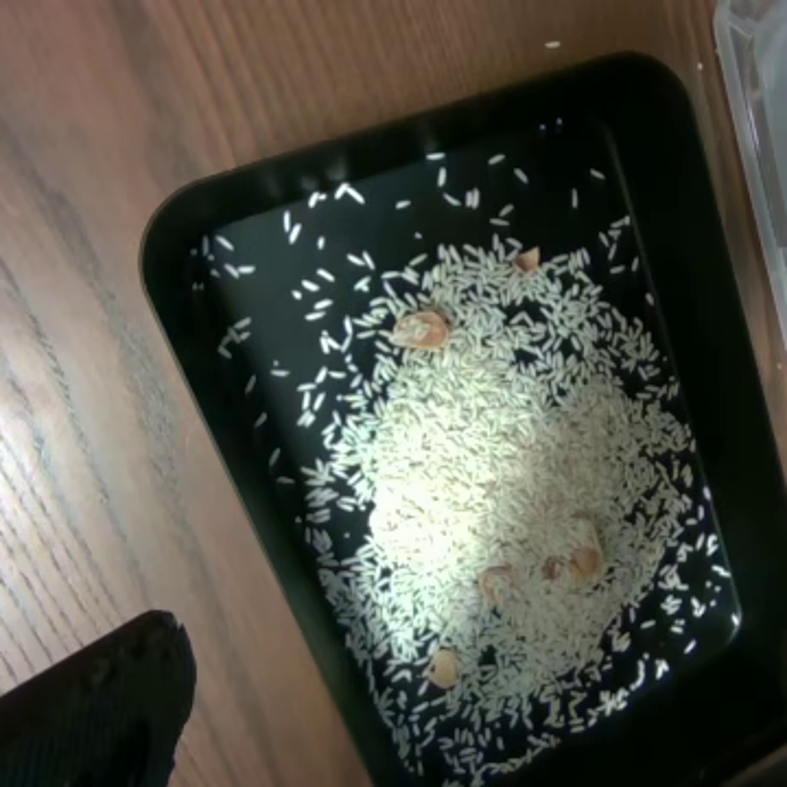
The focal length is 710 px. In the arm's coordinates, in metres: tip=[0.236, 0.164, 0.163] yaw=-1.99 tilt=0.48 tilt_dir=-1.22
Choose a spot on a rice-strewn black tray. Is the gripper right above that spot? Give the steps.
Rice-strewn black tray: pixel (600, 119)
Going straight down, the gripper lands at: (312, 425)
Error right in the image ≈ 0.111 m
Error up in the image ≈ 0.116 m
Image right, in the arm's axes = (cos(yaw), sin(yaw)) = (cos(-1.99), sin(-1.99)) = (-0.407, -0.913)
Image up, in the arm's axes = (-sin(yaw), cos(yaw)) = (0.913, -0.407)
Move = error right × image right + error up × image up = 0.111 × (-0.407, -0.913) + 0.116 × (0.913, -0.407) = (0.061, -0.149) m
Target = tip + move = (0.236, 0.164) + (0.061, -0.149) = (0.297, 0.015) m
Length of the move = √(0.061² + (-0.149)²) = 0.161 m
Lined up (within 0.02 m)? 0.161 ≥ 0.02, so no
